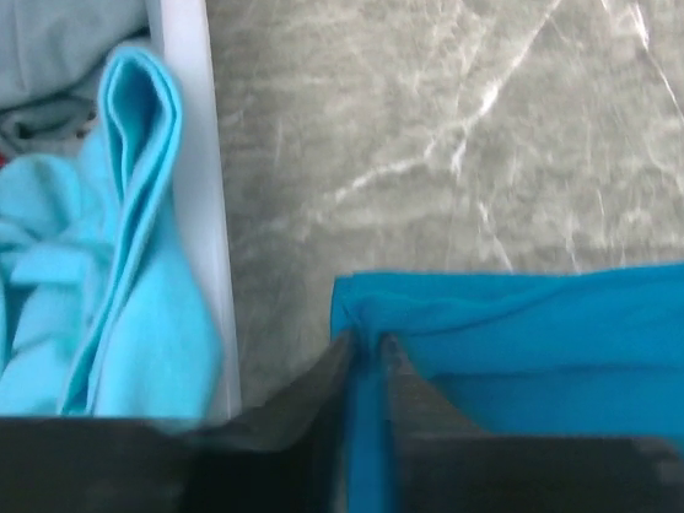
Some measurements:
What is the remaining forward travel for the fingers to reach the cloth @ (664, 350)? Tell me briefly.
Approximately 0.041 m.
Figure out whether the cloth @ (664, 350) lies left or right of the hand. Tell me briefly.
Looks like right.
